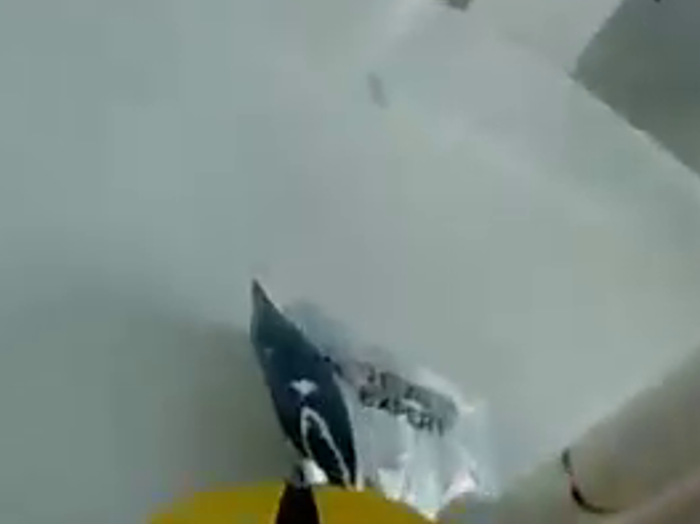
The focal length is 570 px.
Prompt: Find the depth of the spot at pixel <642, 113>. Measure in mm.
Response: The depth is 2723 millimeters.

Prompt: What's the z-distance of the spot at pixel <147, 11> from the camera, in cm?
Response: Around 32.6 centimeters.

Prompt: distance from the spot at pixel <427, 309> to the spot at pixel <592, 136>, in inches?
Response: roughly 22.9 inches

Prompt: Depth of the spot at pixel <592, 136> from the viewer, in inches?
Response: About 28.0 inches.

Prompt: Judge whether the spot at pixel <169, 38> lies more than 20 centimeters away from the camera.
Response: yes

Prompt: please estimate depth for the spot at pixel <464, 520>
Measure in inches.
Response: It's roughly 6.8 inches from the lens.

